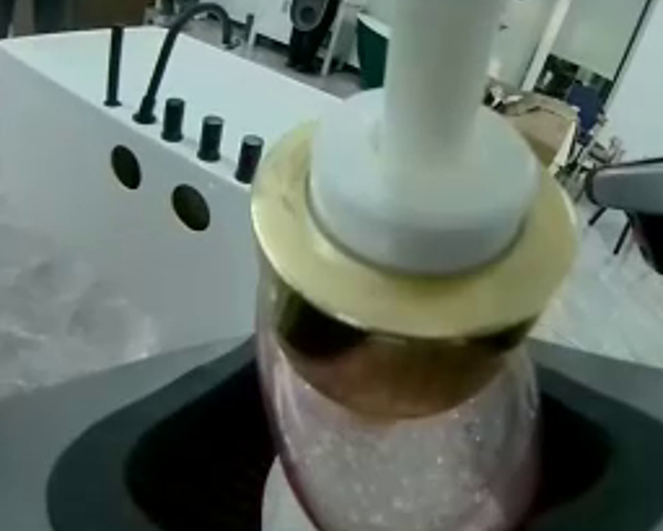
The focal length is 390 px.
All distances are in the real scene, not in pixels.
I'm wondering how far the spot at pixel (172,151) is from the spot at pixel (628,86). Say it as you would aloud.

three thousand eight hundred thirty-six millimetres

Tell me how far into the scene the spot at pixel (172,151) sits, measured from the camera. Say it as you would aloud.

seven hundred forty-six millimetres

So which is further, the spot at pixel (203,221) or the spot at pixel (485,418)?

the spot at pixel (203,221)

How far does the spot at pixel (485,418) sit from the spot at pixel (164,86)? Say it as you would aloud.

one thousand one hundred fifty-four millimetres

